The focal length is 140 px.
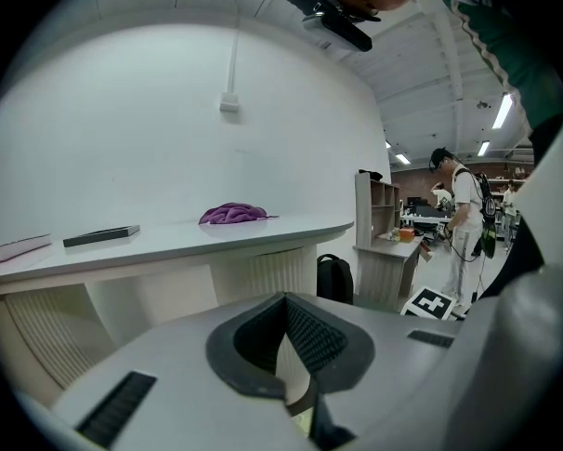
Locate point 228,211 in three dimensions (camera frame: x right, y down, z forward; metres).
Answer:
(-0.133, -0.035, 0.337)

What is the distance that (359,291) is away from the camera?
115.4cm

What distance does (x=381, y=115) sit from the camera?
1.922 m

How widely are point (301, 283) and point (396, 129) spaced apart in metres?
4.060

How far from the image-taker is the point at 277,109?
663mm

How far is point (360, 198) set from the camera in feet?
3.383

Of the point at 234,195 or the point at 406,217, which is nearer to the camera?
the point at 234,195

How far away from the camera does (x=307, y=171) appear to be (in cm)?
79.2

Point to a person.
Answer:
(462, 220)

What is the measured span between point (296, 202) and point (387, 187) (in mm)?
1163

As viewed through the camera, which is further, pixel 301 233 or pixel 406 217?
pixel 406 217

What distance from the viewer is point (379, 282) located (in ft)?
3.187

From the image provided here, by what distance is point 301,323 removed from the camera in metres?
0.083

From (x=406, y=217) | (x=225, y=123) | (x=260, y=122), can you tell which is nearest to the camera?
(x=225, y=123)

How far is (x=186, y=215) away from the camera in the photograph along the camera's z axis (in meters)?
0.514

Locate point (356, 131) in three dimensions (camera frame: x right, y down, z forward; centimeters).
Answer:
(67.4, -84.9, 104.1)

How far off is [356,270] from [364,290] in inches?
8.12

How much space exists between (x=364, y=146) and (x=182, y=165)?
1.446 m
